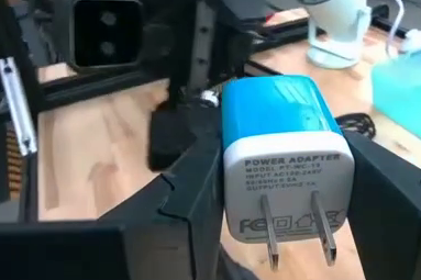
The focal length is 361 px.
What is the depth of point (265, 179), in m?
0.080
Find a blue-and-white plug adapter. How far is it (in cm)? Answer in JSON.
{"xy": [285, 156], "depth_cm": 7.8}
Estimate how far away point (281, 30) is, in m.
0.810
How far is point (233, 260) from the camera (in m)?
0.342
